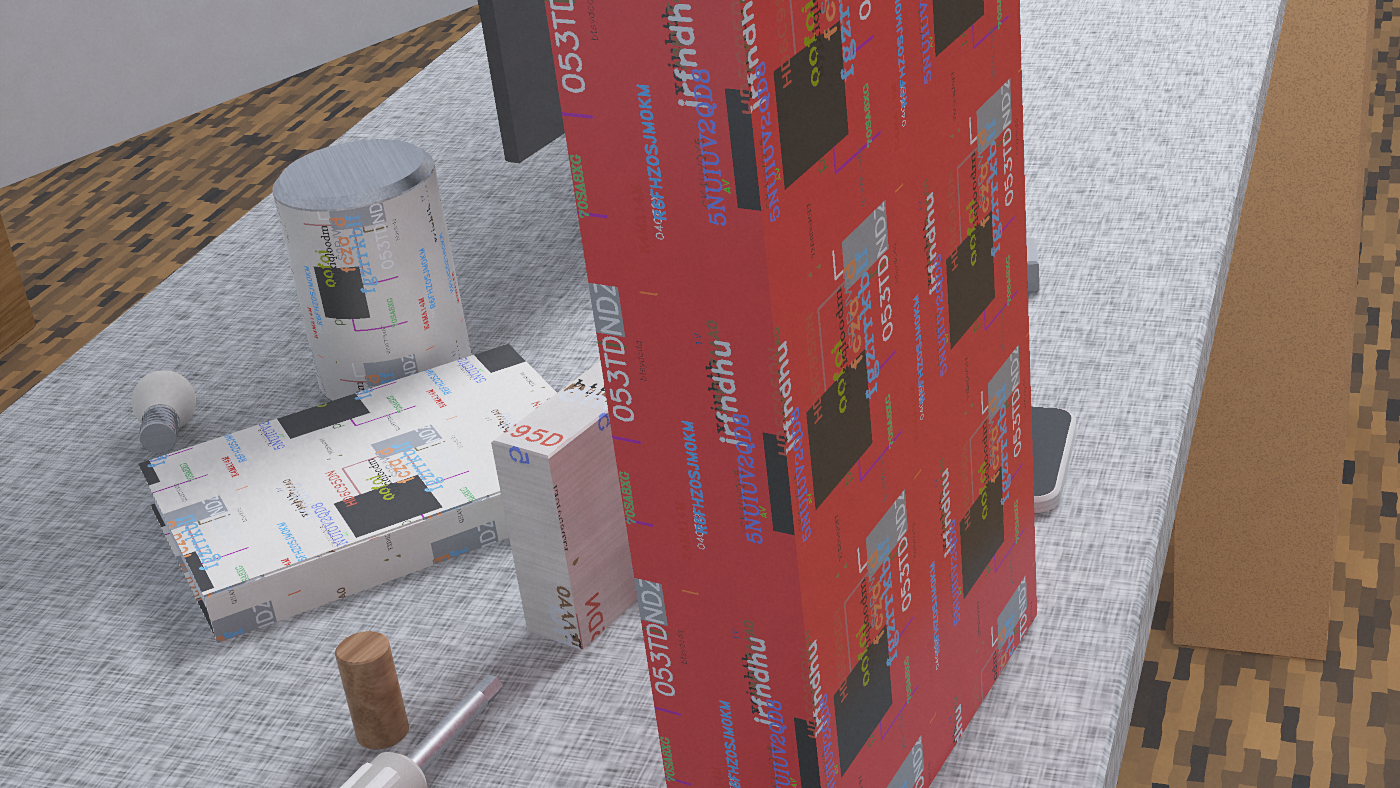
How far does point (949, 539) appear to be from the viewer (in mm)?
601

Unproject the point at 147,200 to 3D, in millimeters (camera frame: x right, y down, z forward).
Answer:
(-1061, -371, 3634)

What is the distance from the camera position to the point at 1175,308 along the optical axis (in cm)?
88.9

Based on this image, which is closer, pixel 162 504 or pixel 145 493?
pixel 162 504

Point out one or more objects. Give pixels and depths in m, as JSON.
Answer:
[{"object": "box", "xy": [566, 514], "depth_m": 0.682}, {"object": "cylinder", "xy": [372, 689], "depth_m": 0.657}]

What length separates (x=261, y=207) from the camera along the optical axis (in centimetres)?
112.2

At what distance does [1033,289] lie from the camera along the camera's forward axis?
3.007ft

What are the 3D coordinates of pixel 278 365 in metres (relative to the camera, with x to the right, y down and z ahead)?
(-0.209, -0.014, 0.940)

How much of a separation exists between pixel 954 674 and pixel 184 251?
9.750ft

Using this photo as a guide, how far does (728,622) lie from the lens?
527mm

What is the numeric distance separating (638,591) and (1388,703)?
1659 millimetres

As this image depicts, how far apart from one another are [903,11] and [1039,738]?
0.26m

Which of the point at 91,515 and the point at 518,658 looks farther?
the point at 91,515

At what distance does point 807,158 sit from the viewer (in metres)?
0.47

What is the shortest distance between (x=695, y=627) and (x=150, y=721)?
267 mm

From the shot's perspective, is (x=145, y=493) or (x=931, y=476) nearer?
(x=931, y=476)

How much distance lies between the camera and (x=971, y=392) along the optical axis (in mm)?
598

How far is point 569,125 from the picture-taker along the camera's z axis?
1.538ft
